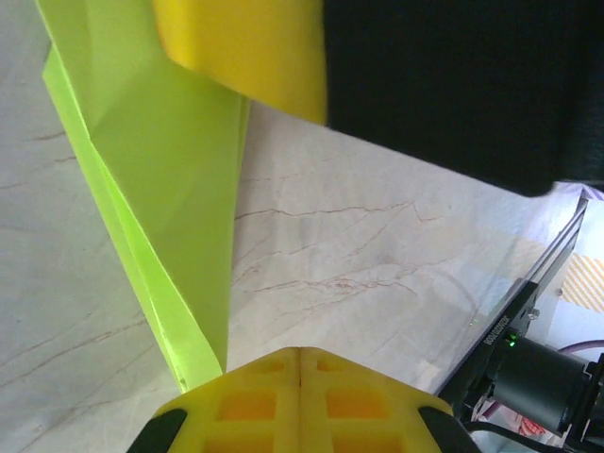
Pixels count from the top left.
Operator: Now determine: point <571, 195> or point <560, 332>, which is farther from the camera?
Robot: Point <560, 332>.
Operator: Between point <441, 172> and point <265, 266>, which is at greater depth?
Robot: Point <441, 172>.
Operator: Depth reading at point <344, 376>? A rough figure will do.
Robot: 3 in.
